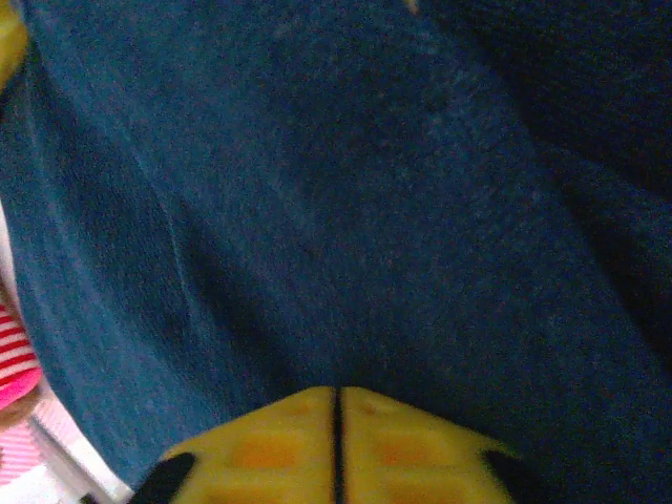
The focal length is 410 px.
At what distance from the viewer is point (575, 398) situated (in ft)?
0.21

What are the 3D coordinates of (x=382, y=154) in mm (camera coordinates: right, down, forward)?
(9, -18, 74)

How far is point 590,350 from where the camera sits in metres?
0.06

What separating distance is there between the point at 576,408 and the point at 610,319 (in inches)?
0.63

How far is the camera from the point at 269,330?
3.97 inches

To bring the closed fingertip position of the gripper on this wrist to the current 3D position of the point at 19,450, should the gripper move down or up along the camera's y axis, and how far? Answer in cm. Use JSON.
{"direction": "down", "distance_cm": 24.4}

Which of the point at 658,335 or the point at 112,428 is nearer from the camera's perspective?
the point at 658,335

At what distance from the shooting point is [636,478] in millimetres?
63

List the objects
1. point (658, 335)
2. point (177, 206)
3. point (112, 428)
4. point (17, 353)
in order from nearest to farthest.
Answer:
point (658, 335) < point (177, 206) < point (112, 428) < point (17, 353)

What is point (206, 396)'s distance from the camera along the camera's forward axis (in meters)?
0.12

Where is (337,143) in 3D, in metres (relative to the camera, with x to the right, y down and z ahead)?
(0.001, -0.021, 0.077)

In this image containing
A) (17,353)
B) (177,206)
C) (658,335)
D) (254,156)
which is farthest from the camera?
(17,353)

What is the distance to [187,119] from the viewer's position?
0.10 m

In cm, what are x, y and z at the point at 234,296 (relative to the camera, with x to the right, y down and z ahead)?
(-2.4, 1.1, 10.4)

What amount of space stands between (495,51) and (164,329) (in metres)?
0.11

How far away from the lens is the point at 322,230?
0.08 m

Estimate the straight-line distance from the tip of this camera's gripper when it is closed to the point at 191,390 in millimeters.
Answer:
49

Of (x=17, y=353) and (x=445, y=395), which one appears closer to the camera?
(x=445, y=395)

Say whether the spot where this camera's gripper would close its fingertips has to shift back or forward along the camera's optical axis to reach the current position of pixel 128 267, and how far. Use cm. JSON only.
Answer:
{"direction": "forward", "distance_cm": 3.1}

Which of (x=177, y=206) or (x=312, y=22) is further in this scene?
(x=177, y=206)

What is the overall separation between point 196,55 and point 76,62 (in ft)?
0.17

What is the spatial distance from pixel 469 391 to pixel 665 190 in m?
0.04

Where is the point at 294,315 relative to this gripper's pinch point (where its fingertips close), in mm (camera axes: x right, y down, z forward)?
(-10, -21, 2)

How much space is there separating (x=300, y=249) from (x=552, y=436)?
0.06 metres

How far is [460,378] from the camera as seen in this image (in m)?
0.07

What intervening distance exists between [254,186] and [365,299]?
35 mm

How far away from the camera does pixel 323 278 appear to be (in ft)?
0.28
